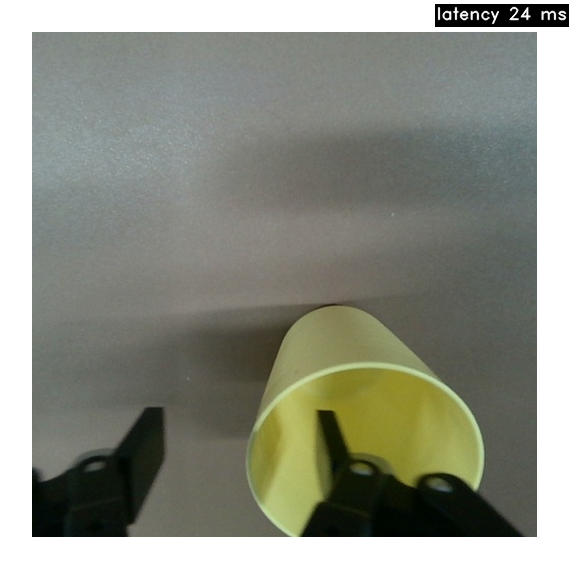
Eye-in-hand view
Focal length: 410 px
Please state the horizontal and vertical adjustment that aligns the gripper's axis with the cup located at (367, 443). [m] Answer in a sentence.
Translate 0.056 metres to the right and 0.009 metres down.
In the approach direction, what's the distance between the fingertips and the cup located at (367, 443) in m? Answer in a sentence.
It's 0.018 metres.
